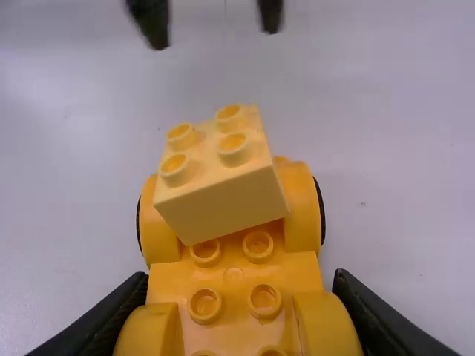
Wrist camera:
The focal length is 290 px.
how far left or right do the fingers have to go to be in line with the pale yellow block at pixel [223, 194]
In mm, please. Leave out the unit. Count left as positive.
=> +5
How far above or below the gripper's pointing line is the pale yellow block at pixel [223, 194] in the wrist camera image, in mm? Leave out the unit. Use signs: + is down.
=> -37
